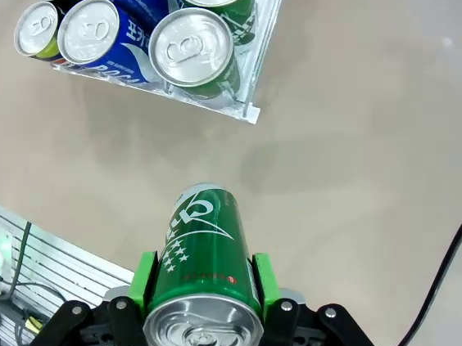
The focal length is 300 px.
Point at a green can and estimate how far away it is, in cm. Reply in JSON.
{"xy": [204, 308], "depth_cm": 9.9}
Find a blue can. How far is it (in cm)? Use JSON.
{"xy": [100, 38], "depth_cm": 17.6}
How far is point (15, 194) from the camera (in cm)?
38.6
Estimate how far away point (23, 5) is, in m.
0.34
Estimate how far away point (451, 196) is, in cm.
26.7
